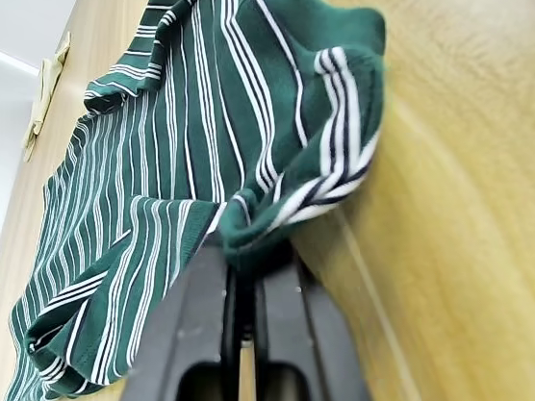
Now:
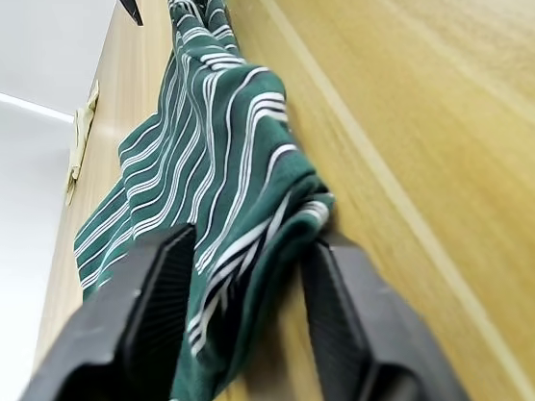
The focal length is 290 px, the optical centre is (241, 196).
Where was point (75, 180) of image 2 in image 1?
[36, 135]
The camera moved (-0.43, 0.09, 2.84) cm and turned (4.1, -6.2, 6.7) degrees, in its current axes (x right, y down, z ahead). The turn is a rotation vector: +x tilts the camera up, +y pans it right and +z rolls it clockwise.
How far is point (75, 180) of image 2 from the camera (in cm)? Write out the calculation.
Match in image 1: (36, 135)
Lens distortion: small
With the camera's turn undone = (36, 135) rotated by (-4.1, 6.2, -6.7) degrees = (77, 180)
Parallax in x = 77 - 75 = 2 px, too small to triangulate
Depth by eye ≈ 65.0 cm
